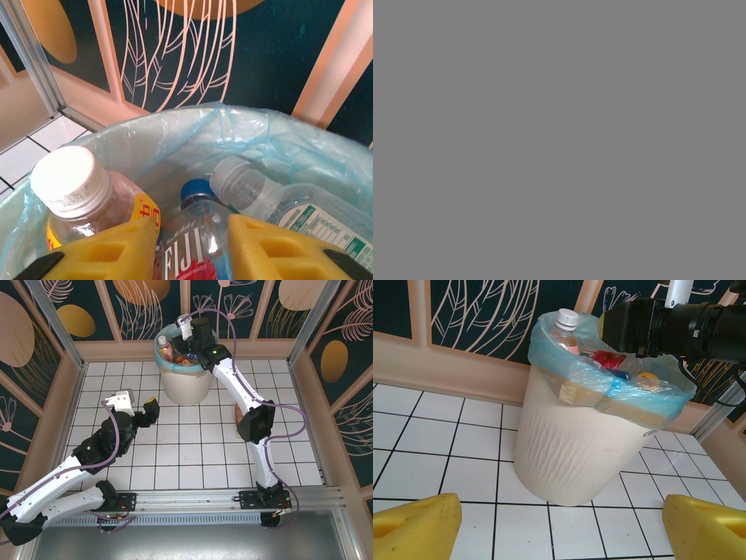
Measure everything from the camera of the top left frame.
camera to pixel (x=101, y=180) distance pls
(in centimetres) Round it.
Close to 11 centimetres.
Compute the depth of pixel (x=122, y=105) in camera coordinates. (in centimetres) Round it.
Roughly 50 centimetres from the viewpoint.
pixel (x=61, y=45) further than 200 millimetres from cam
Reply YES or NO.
YES.
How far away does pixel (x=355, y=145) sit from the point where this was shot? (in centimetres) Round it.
Roughly 15 centimetres.
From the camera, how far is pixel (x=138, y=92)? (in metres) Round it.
Looks like 0.44 metres.
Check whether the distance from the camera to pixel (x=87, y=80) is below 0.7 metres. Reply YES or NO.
YES.
